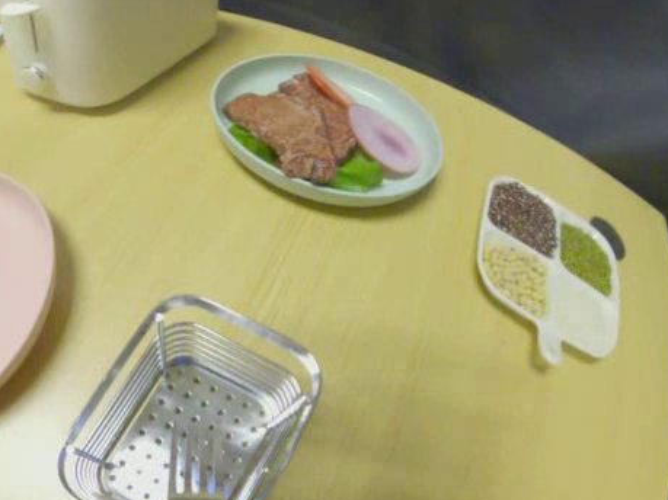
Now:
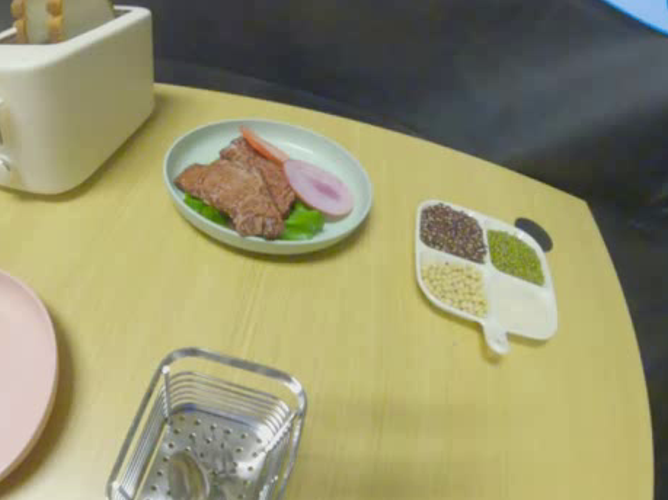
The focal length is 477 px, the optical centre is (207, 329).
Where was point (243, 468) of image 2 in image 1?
[238, 440]
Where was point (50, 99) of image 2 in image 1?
[92, 8]
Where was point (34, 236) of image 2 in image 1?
[58, 149]
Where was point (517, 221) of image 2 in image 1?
[593, 220]
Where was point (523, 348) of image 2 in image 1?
[574, 361]
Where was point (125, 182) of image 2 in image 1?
[168, 104]
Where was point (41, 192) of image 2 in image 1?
[74, 104]
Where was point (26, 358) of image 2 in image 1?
[22, 273]
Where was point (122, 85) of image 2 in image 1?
[180, 5]
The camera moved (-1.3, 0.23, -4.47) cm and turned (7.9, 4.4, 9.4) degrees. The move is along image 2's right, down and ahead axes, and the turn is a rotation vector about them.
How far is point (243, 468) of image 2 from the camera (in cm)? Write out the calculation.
In image 1: (238, 440)
Lens distortion: too large to triangulate
Estimated depth ≈ 29.0 cm
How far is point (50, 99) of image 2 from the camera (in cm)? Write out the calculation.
In image 1: (92, 8)
Lens distortion: too large to triangulate
Estimated depth ≈ 33.7 cm
